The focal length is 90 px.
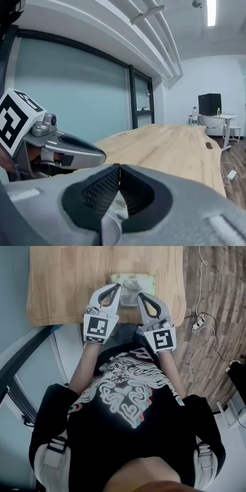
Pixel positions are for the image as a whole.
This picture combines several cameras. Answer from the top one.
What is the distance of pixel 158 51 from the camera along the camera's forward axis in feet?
4.355

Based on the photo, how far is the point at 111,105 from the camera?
4.253ft

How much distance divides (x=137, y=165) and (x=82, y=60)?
47.21 inches

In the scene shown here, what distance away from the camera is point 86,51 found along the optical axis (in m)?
0.899

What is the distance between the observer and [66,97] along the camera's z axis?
81.4cm

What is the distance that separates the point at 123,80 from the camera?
1.478 m

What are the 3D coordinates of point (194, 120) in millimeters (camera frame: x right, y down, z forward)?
(832, -20, 908)

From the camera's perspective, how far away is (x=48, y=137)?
118 mm

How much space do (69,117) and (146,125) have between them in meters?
0.992

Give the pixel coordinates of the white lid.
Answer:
[108,227]

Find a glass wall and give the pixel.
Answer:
(75, 89)

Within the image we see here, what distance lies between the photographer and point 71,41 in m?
0.695

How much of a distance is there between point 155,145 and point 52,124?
53.1cm

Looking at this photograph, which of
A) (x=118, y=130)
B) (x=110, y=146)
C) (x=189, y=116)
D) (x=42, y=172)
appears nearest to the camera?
(x=42, y=172)

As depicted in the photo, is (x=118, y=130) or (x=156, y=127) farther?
(x=118, y=130)

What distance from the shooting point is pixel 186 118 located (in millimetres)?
2649

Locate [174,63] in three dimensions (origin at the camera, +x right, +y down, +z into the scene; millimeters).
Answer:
(1743, -1986, 2500)

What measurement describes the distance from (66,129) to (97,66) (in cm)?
89.3

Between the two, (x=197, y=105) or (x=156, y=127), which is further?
(x=197, y=105)
